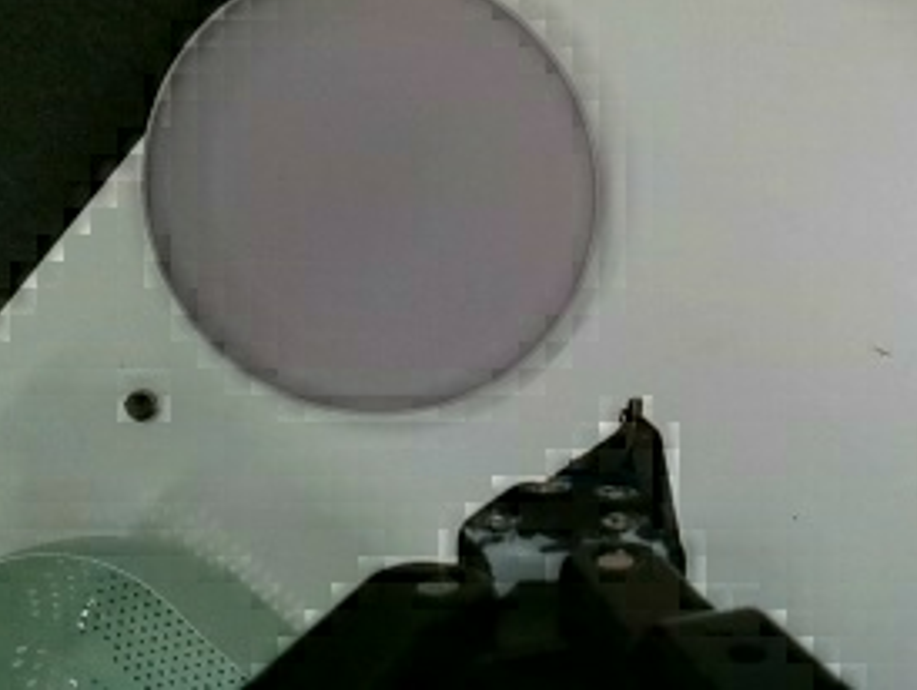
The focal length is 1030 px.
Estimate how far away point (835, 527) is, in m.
0.510
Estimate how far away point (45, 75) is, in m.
1.213
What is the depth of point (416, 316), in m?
0.490
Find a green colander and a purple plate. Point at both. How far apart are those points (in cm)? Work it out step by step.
Green colander: pixel (78, 624), depth ≈ 46.5 cm
Purple plate: pixel (369, 179), depth ≈ 48.7 cm
Gap across the image ≈ 23.9 cm
Depth gap = 48.7 − 46.5 = 2.2 cm
Distance = √(gap across the image² + depth gap²) = √(23.9² + 2.2²) = 24.0 cm
